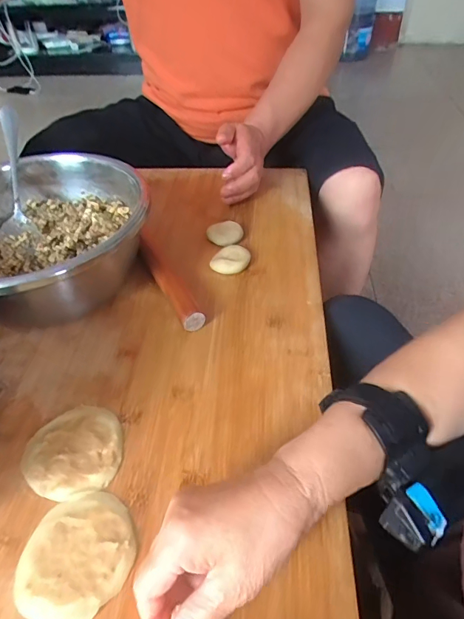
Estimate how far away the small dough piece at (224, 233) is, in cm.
55.2
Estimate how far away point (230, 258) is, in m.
0.505
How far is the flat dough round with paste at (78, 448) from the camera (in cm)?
34.9
